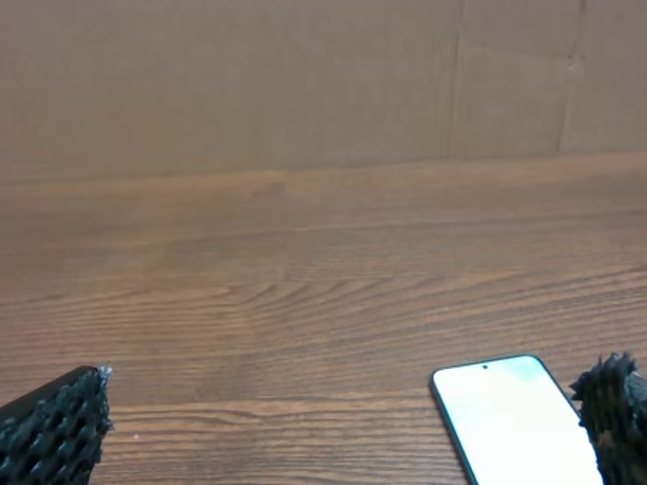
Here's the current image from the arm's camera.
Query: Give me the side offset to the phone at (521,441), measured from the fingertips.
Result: right 4.2 inches
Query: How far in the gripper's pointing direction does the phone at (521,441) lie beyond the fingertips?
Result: ~4.3 inches
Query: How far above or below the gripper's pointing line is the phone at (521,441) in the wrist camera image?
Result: down 5.9 inches
